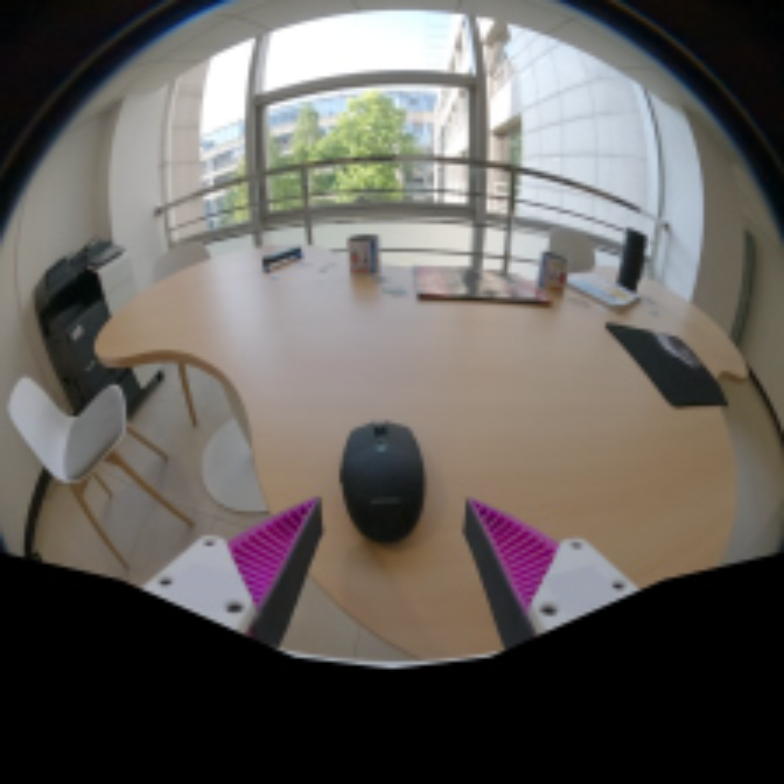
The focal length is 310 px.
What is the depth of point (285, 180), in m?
1.603
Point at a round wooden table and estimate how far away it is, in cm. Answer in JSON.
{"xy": [421, 369], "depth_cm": 37.2}
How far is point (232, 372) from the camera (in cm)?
37.5
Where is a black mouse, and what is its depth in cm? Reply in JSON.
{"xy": [383, 477], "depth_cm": 21.2}
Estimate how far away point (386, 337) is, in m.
0.435
